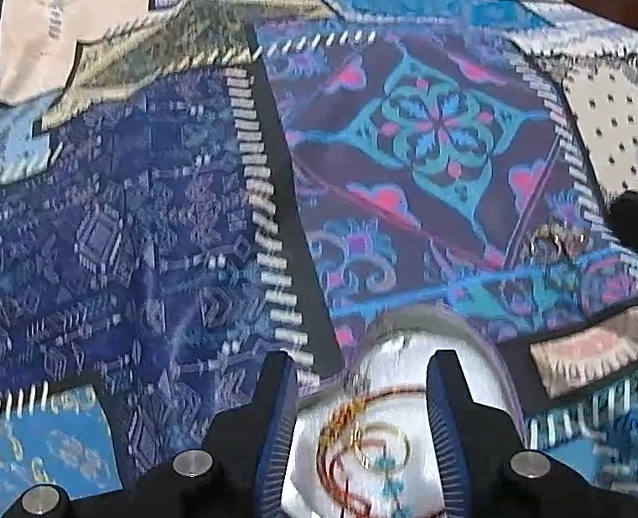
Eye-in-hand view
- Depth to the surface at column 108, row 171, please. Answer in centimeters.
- Around 27.0 cm.
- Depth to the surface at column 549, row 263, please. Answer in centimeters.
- Around 26.4 cm.
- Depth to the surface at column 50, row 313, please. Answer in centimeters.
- Around 24.6 cm.
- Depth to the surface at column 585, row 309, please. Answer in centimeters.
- Around 24.6 cm.
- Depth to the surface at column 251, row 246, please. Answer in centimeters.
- Around 24.8 cm.
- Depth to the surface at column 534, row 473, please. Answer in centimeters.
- Around 7.4 cm.
